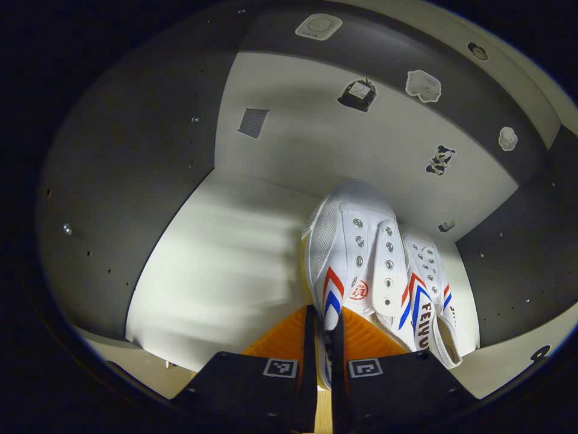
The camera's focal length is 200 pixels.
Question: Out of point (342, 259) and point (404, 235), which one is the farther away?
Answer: point (404, 235)

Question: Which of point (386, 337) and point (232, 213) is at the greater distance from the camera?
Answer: point (232, 213)

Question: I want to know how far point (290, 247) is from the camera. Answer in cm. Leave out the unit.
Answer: 21.3

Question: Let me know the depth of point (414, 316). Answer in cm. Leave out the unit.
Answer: 13.4

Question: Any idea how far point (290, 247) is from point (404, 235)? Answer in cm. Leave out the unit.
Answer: 15.7

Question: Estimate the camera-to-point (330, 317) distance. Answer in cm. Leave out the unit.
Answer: 11.0

